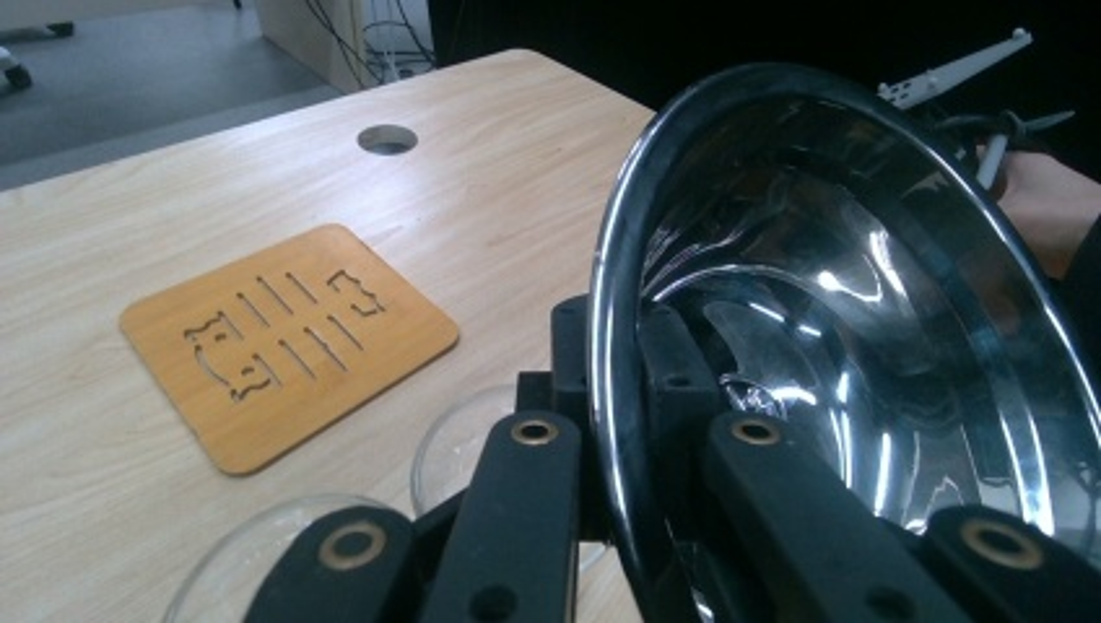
Is the trivet more than 300 millimeters wide, edge to edge?
Answer: Nope.
Let me know the depth of the bowl.
Answer: 176 millimeters.
